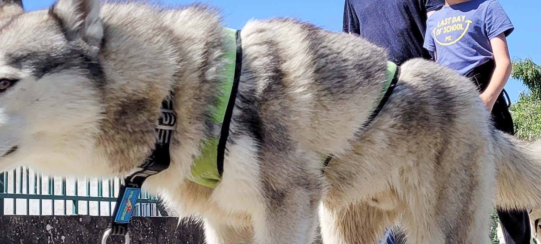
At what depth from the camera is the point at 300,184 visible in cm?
261

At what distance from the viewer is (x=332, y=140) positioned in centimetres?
289

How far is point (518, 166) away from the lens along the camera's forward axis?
395 cm

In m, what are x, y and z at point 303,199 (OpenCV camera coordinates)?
(0.11, 0.26, 2.61)

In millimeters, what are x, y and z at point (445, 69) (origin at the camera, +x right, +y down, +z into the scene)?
(818, -246, 3650)

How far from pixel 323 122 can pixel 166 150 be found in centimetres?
61

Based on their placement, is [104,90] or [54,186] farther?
[54,186]

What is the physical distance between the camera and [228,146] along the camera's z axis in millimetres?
2535

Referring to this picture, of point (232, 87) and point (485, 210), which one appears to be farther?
point (485, 210)

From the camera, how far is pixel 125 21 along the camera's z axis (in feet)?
9.09

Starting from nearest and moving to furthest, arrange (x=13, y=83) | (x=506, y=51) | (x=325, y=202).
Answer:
(x=13, y=83) < (x=325, y=202) < (x=506, y=51)

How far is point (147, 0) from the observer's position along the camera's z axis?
309 centimetres

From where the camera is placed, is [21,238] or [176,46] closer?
[176,46]

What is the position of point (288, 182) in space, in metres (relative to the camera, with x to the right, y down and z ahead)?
(0.06, 0.20, 2.58)

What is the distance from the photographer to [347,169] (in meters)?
3.04

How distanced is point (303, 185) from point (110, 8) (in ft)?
3.14

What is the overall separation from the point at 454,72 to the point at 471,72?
3.73 ft

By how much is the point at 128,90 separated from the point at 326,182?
83 centimetres

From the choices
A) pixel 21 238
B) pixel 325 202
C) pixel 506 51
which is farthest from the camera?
pixel 21 238

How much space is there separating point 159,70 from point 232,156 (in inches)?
15.3

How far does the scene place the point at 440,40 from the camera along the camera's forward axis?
194 inches

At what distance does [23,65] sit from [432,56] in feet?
10.6

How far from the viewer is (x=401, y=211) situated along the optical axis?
3403mm
